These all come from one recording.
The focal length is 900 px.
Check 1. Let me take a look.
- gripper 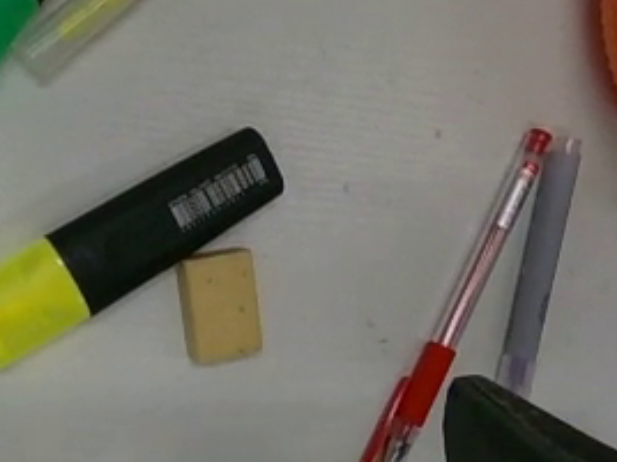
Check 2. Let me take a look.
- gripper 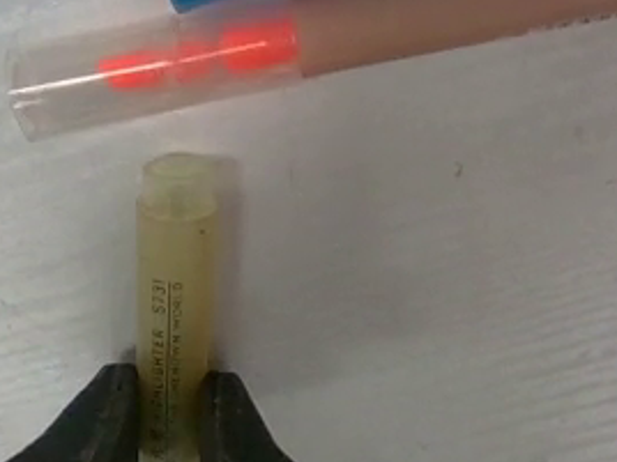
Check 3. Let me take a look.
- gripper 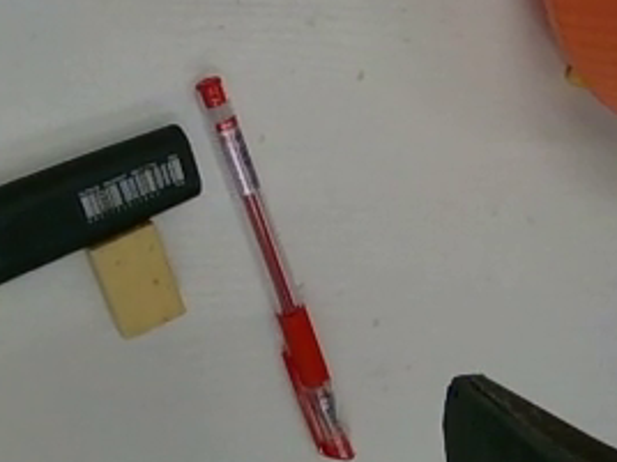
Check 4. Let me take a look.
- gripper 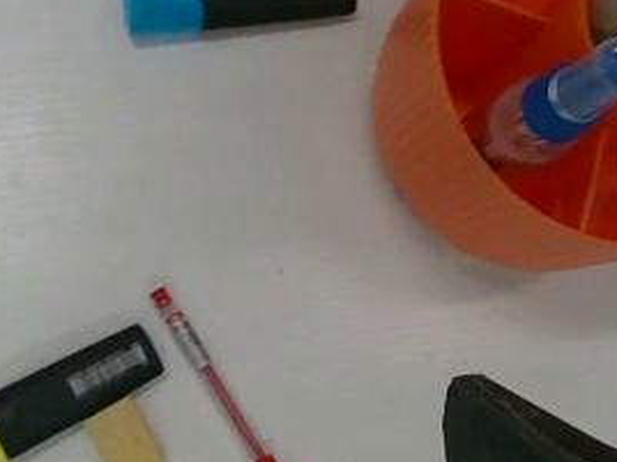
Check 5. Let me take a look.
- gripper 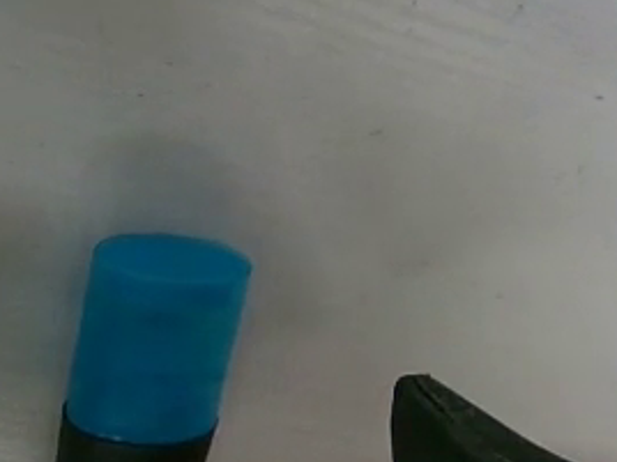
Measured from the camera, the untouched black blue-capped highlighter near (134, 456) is 146 mm away.
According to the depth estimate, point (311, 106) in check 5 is 148 mm from the camera.
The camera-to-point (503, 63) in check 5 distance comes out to 157 mm.
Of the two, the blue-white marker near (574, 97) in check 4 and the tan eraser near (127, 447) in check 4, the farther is the tan eraser.
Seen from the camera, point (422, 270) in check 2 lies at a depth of 141 mm.
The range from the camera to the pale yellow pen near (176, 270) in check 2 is 133 mm.
